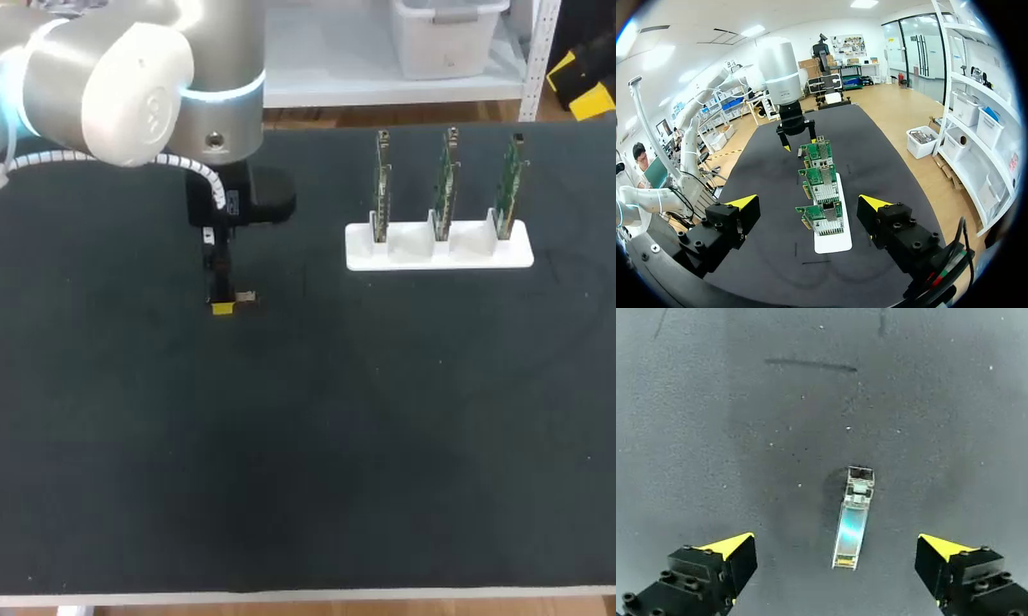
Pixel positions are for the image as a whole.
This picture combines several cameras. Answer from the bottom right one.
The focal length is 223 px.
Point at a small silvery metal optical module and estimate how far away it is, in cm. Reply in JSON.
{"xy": [853, 516], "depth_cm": 11.5}
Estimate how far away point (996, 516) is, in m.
0.12
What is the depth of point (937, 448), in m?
0.12
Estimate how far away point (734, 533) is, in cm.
11.8
